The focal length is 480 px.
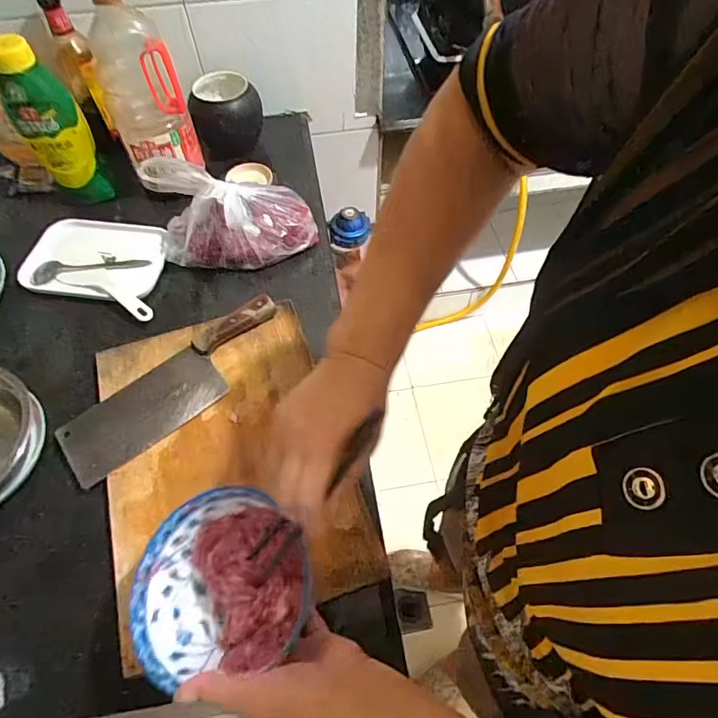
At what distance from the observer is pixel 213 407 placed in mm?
577

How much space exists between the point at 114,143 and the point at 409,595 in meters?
1.131

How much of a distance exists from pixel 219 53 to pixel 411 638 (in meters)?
1.271

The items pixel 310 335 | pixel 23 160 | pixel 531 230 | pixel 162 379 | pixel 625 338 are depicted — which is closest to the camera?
pixel 625 338

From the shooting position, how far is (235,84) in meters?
0.844

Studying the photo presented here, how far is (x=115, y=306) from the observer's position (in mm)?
666

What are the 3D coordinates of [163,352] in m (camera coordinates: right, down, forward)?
(-0.252, -0.008, 0.623)

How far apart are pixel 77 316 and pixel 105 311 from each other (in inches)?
1.69

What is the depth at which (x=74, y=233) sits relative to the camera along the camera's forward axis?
0.733m

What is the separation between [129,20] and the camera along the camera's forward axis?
2.057 ft

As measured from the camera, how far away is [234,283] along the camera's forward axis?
2.308 feet

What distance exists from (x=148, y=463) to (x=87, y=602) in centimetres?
14.3

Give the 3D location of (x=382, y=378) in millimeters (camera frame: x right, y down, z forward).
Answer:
(17, 14, 345)

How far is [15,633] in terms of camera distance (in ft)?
1.520

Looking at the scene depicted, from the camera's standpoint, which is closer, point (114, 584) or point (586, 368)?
point (586, 368)

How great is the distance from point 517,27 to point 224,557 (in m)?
0.441

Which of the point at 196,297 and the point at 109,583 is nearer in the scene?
the point at 109,583

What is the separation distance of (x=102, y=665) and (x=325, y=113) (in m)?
1.112

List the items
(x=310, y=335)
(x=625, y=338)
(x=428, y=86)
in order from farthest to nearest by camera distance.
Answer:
(x=428, y=86) → (x=310, y=335) → (x=625, y=338)

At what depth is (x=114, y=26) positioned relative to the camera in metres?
0.623

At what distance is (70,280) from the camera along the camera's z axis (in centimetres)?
68.8

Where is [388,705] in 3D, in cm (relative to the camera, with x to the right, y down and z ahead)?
(1.9, 22.2, 30.9)
